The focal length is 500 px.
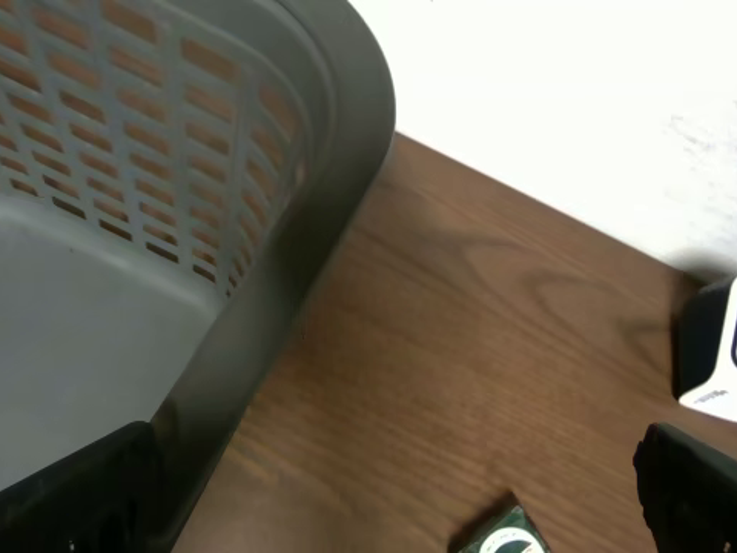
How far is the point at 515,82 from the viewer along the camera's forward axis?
426mm

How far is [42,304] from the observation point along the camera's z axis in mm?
368

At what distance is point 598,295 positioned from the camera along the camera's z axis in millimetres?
495

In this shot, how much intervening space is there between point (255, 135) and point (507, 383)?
318 millimetres

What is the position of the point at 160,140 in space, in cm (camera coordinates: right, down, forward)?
(-10.2, -6.7, 25.0)

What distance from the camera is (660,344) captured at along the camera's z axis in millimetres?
487

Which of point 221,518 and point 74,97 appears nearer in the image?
point 74,97

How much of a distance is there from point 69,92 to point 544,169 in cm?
40.8

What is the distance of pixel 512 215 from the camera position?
20.20 inches

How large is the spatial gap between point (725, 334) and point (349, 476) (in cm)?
34.8

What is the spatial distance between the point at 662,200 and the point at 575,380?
0.645 ft

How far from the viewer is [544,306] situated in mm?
476

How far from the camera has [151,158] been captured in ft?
0.876

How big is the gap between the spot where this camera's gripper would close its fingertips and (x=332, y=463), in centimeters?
30.2

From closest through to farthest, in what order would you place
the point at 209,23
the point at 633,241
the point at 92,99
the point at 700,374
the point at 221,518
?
the point at 209,23 < the point at 92,99 < the point at 221,518 < the point at 700,374 < the point at 633,241

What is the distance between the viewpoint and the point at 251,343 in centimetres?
12.3

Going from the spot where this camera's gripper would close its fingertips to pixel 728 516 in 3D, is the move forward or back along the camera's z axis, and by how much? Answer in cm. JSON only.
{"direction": "back", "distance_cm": 3.0}

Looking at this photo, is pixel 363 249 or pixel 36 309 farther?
pixel 363 249

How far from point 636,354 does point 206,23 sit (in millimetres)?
468

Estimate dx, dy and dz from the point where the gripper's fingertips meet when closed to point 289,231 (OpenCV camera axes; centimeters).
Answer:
(-2.5, -4.6, 4.4)

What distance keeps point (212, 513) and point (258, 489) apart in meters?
0.033

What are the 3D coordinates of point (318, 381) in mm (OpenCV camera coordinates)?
(-39, 84, 399)

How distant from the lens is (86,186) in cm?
32.1

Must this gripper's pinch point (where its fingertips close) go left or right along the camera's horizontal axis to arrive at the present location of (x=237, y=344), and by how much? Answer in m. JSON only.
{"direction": "left", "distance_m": 0.036}

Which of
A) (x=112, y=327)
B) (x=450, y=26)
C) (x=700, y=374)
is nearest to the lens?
(x=112, y=327)

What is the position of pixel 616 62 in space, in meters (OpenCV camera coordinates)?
(0.194, -0.168, 0.379)

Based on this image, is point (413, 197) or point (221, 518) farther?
point (413, 197)
